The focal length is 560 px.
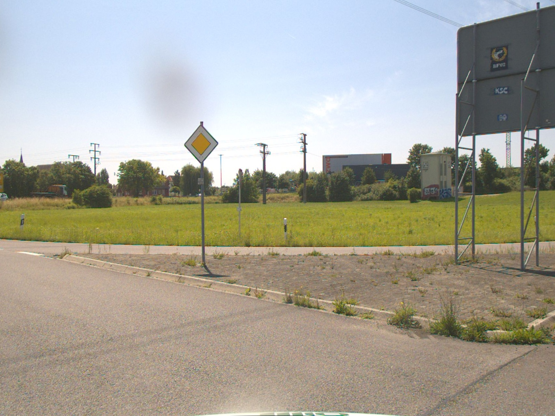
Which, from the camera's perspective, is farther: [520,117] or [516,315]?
[520,117]

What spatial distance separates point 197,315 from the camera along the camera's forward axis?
25.3 ft

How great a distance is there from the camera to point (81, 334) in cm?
660

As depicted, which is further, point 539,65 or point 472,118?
point 472,118

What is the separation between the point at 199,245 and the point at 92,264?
7349mm

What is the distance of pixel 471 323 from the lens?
22.1 ft

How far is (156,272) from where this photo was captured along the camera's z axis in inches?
454

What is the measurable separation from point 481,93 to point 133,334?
10.3m

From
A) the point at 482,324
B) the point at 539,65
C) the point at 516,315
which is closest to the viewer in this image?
the point at 482,324

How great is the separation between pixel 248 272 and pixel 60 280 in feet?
12.0

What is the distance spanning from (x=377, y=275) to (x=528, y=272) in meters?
3.05

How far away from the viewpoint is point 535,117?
493 inches

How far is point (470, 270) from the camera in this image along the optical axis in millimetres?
11421

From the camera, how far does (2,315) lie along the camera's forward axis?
298 inches

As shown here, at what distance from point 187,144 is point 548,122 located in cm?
797

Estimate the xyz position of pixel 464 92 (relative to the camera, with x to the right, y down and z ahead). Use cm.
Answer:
(455, -268, 1365)

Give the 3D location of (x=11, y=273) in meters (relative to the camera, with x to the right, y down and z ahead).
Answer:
(-5.59, 1.32, 11.76)

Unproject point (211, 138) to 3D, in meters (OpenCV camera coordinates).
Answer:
(-1.44, -1.44, 12.14)

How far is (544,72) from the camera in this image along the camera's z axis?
1239cm

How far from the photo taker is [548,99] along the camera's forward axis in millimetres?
12322

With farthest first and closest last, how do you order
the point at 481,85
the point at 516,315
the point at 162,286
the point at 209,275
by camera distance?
the point at 481,85, the point at 209,275, the point at 162,286, the point at 516,315

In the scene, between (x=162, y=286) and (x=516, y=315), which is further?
(x=162, y=286)

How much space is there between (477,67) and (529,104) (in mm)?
1541
